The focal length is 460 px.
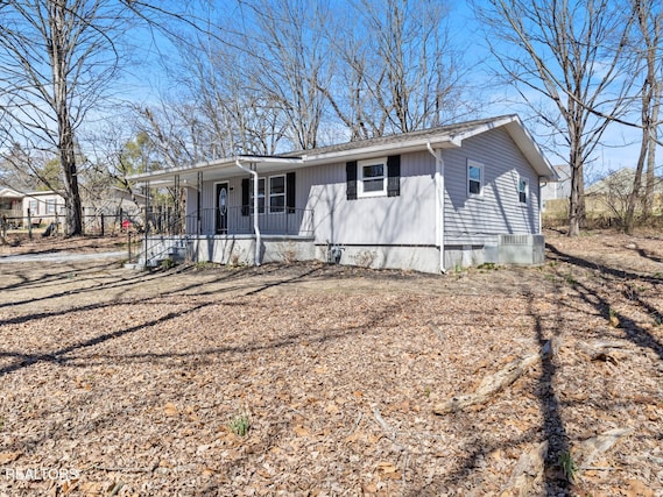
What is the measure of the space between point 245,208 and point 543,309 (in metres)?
10.3

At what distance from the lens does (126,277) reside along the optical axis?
10816mm

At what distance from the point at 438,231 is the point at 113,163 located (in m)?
22.1

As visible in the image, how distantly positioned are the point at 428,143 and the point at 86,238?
1710 centimetres

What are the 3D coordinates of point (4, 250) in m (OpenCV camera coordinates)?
(-11.60, 0.08, 16.72)

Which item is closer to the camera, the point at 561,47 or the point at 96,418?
the point at 96,418

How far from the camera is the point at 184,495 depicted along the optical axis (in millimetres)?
2529

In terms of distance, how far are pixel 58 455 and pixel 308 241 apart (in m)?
9.85

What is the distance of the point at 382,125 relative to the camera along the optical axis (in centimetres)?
2430

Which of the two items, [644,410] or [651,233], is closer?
[644,410]

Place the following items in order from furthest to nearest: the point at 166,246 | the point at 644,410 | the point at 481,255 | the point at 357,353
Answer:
the point at 166,246 > the point at 481,255 > the point at 357,353 > the point at 644,410

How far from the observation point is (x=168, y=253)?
13.5 metres

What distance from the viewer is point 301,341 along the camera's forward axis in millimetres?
4977

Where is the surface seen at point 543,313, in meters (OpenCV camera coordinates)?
(2.70, 0.83, 5.80)

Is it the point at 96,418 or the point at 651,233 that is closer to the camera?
the point at 96,418

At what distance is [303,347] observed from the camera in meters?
4.79

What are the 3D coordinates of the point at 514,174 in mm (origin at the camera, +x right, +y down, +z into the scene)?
(5459, -2227, 13610)

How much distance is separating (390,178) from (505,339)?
6.75m

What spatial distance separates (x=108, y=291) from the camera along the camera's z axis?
8.66m

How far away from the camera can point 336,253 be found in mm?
11994

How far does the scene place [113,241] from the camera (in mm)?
20001

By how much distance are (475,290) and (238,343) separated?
4563 millimetres

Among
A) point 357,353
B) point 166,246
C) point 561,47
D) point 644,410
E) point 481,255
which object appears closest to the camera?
point 644,410
